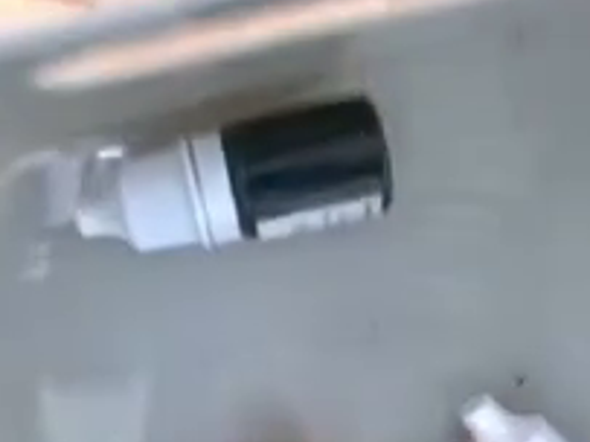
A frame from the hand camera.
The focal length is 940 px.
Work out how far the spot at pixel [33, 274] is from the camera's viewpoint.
158 millimetres.
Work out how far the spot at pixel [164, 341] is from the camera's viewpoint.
162 millimetres.
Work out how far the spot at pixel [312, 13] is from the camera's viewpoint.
158 millimetres.
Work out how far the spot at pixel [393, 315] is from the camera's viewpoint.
166 millimetres.
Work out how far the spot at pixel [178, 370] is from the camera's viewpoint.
163 millimetres.
